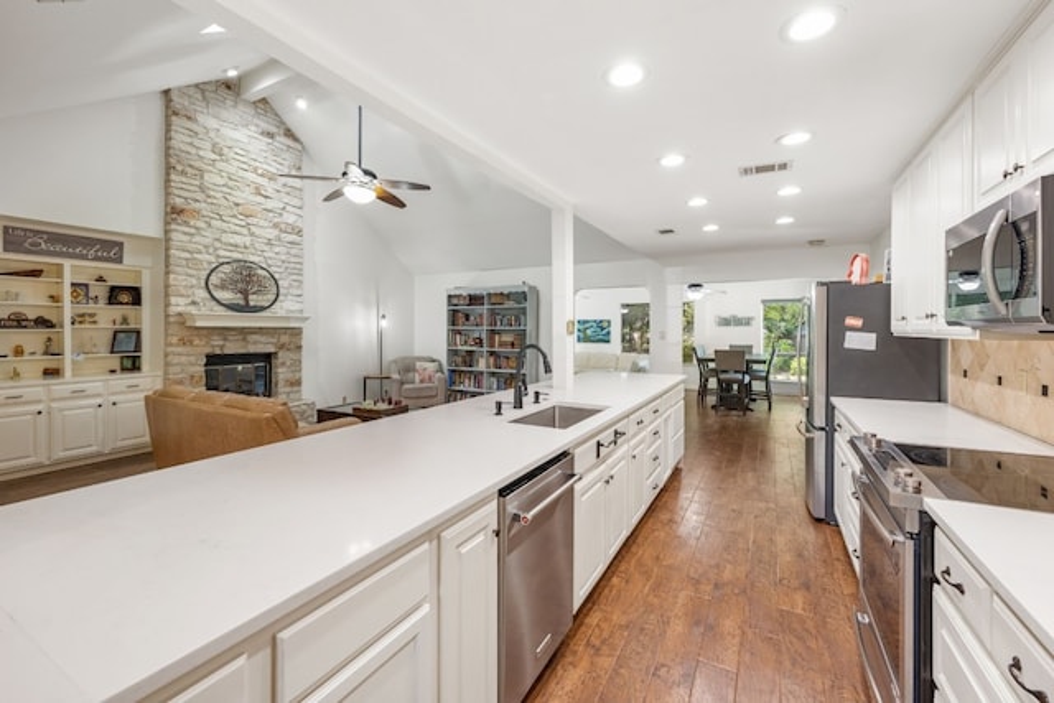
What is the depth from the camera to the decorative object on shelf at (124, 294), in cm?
517.2
